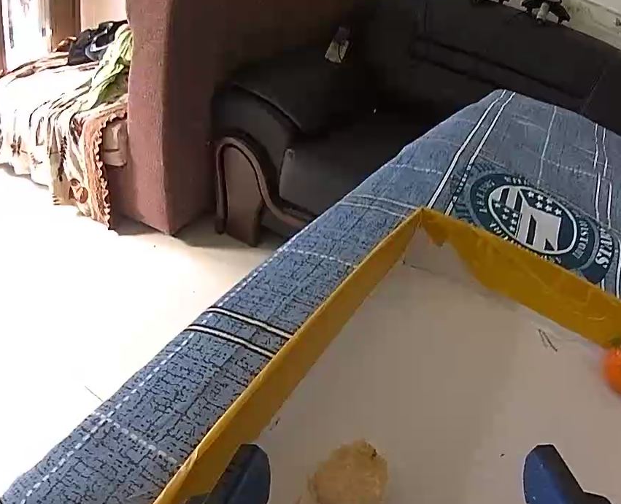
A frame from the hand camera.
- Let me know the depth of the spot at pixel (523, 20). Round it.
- 1.3 m
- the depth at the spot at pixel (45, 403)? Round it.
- 1.0 m
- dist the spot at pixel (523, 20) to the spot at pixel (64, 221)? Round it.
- 1.8 m
